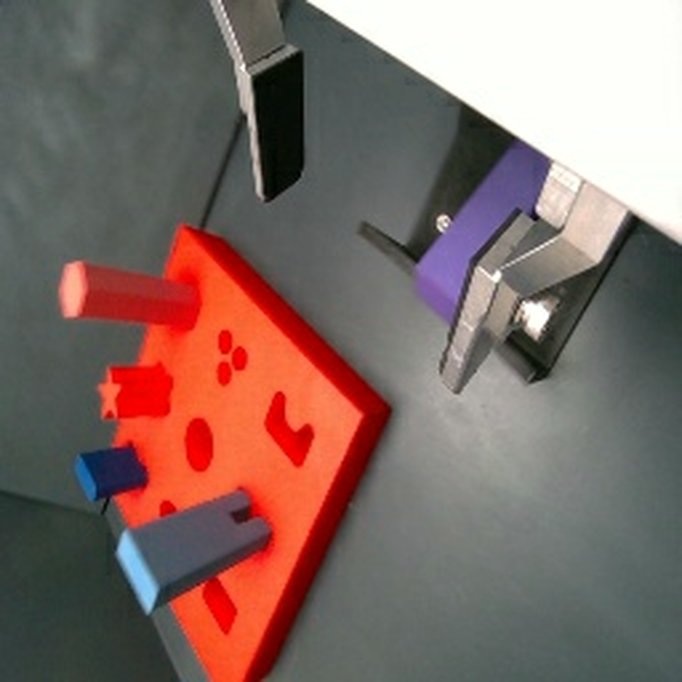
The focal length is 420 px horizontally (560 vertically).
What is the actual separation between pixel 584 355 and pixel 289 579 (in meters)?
0.236

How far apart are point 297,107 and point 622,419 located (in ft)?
0.769

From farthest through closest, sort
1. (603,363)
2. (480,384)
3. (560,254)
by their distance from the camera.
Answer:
(480,384) → (603,363) → (560,254)

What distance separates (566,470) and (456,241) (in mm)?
132

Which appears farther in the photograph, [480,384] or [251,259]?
[251,259]

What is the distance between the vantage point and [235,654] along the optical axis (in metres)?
0.340

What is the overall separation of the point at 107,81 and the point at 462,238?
0.347 m

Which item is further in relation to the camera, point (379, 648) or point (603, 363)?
point (379, 648)

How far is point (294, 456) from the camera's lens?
322 millimetres

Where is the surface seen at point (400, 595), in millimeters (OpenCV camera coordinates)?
(52, 145, 318)

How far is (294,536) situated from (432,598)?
10.7cm

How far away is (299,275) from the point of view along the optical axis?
1.236 ft

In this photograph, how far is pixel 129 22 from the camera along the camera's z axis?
0.370 meters

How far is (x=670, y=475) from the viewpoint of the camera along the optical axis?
0.234 meters

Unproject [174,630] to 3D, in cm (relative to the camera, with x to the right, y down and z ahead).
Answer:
(-17.4, 23.6, 45.4)

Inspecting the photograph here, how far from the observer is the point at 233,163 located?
0.424m

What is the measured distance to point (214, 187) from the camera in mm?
433

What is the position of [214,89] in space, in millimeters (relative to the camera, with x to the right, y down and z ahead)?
(-114, -184, 399)

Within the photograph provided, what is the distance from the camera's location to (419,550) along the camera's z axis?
311 mm

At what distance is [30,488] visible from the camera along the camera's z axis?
19.98 inches

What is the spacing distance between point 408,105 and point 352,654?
0.333 meters

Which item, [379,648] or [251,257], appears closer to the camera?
[379,648]

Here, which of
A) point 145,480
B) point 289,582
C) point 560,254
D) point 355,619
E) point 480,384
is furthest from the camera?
point 145,480
